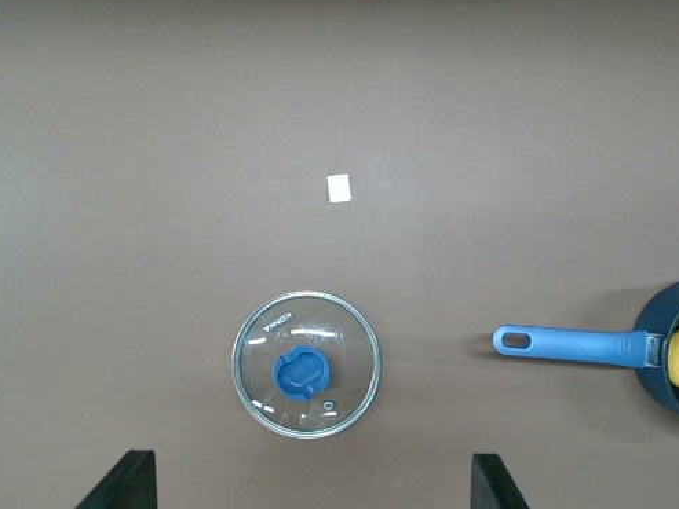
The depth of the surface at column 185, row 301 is 632 mm.
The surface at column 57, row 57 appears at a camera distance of 647 mm.
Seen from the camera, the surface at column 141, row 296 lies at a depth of 636 mm.
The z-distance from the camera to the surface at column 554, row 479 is 598 mm.
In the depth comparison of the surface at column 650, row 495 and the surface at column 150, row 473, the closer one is the surface at column 150, row 473.
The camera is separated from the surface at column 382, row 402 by 614 mm.
